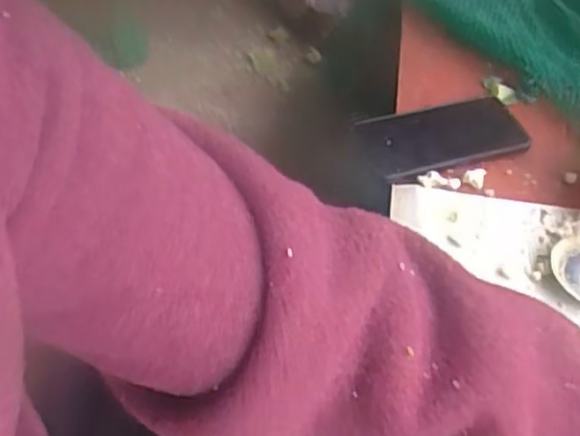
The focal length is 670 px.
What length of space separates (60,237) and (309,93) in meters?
1.165

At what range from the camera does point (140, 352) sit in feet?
0.738

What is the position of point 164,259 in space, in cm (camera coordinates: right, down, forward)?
(-3.9, 1.2, 20.6)

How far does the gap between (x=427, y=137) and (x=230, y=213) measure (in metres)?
0.435

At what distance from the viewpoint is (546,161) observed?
0.628 meters

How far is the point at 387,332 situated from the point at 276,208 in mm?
68

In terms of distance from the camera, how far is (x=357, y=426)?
261mm

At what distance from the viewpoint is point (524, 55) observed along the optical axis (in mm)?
677

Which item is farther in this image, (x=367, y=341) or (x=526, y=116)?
(x=526, y=116)

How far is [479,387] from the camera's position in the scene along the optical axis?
255 millimetres

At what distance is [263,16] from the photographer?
1.322 metres

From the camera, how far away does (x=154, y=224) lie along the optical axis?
0.202 meters

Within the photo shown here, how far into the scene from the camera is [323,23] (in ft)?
4.222

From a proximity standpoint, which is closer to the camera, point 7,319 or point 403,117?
point 7,319

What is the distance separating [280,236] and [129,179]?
5.7 cm

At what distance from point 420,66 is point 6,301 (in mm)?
592

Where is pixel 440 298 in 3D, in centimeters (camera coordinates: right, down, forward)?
(6.1, 3.2, 27.9)

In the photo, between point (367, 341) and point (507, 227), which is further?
point (507, 227)

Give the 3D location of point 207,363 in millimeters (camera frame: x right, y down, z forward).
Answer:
(-28, 48, 233)

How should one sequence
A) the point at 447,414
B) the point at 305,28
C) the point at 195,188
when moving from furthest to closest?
the point at 305,28, the point at 447,414, the point at 195,188

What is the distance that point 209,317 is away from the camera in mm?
221

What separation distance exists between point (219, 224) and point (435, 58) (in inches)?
21.49

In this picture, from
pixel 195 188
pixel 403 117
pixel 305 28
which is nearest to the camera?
pixel 195 188
